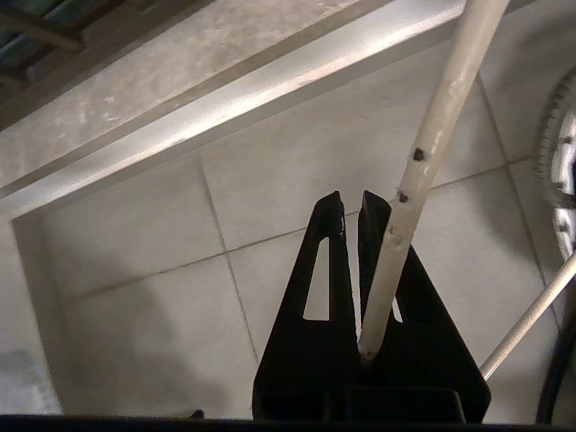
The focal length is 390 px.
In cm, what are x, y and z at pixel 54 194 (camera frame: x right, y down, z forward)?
(-56.6, -5.3, 98.6)

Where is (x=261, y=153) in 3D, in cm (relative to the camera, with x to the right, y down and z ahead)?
(-5.6, -13.4, 84.1)

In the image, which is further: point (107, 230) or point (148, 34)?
point (107, 230)

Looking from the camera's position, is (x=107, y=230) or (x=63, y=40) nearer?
(x=63, y=40)

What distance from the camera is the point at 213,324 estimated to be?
94.4 centimetres

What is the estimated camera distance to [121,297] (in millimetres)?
1057

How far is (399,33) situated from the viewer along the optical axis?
2.025 feet

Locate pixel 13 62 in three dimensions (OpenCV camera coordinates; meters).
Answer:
(-0.404, -0.227, 0.602)

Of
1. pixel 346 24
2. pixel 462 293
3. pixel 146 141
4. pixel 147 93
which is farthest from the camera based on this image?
pixel 146 141

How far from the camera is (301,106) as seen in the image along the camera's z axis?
31.09 inches

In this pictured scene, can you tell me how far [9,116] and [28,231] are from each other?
533 millimetres

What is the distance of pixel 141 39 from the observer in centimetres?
56.4

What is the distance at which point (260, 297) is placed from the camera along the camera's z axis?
886 millimetres

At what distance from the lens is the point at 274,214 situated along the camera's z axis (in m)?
0.845

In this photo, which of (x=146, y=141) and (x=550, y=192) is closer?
(x=550, y=192)

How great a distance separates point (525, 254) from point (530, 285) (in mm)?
54

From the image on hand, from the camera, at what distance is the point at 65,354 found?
1.126 meters

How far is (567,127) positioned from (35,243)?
1253 mm

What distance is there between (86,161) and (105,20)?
35.1cm

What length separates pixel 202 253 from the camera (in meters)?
0.936

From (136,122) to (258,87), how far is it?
216 millimetres

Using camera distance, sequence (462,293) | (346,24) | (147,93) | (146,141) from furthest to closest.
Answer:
(146,141)
(462,293)
(147,93)
(346,24)

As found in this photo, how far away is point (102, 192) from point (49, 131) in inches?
14.54
